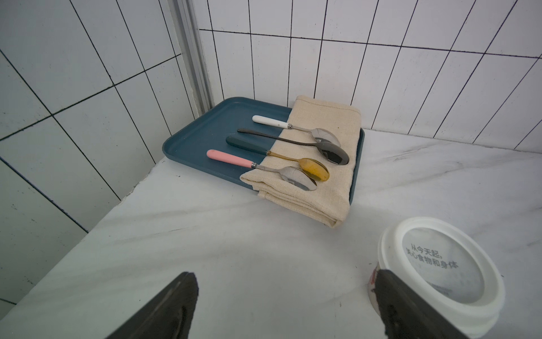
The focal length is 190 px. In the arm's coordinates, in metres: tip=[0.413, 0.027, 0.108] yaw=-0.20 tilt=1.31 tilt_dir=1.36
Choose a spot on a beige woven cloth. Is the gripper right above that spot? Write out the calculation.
Beige woven cloth: at (324, 204)
Going straight down, the gripper lands at: (273, 326)
Gap right in the picture ~ 0.054 m
Gap up in the picture ~ 0.098 m
Picture right, in the arm's axes = (cos(yaw), sin(yaw)) = (cos(-0.20), sin(-0.20)) = (0.980, -0.199)
Picture up, in the arm's axes = (-sin(yaw), cos(yaw)) = (0.199, 0.980)
Move = gap right * picture right + gap up * picture up = 0.054 * (0.980, -0.199) + 0.098 * (0.199, 0.980) = (0.072, 0.085) m
New position = tip + move = (0.413, 0.027) + (0.072, 0.085) = (0.485, 0.112) m
Length of the move = sqrt(0.072**2 + 0.085**2) = 0.111 m
Lined up (within 0.02 m)? 0.111 >= 0.02, so no
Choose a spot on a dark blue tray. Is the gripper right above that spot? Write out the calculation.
Dark blue tray: at (202, 137)
Going straight down, the gripper lands at: (273, 326)
Gap right in the picture ~ -0.135 m
Gap up in the picture ~ 0.259 m
Picture right, in the arm's axes = (cos(yaw), sin(yaw)) = (cos(-0.20), sin(-0.20)) = (0.980, -0.199)
Picture up, in the arm's axes = (-sin(yaw), cos(yaw)) = (0.199, 0.980)
Move = gap right * picture right + gap up * picture up = -0.135 * (0.980, -0.199) + 0.259 * (0.199, 0.980) = (-0.081, 0.281) m
New position = tip + move = (0.413, 0.027) + (-0.081, 0.281) = (0.332, 0.308) m
Length of the move = sqrt((-0.081)**2 + 0.281**2) = 0.292 m
Lined up (within 0.02 m)? 0.292 >= 0.02, so no
